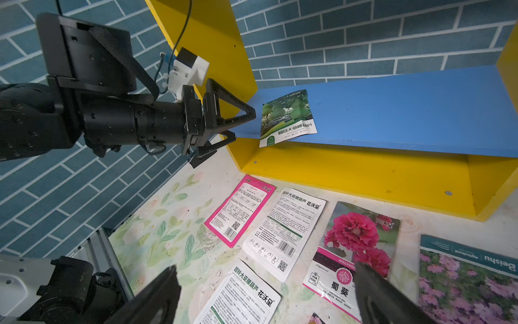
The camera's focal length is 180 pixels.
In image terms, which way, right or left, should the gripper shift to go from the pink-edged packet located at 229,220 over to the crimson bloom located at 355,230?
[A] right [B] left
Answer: [A]
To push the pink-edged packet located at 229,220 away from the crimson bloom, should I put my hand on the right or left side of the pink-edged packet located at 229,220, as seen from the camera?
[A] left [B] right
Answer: [B]
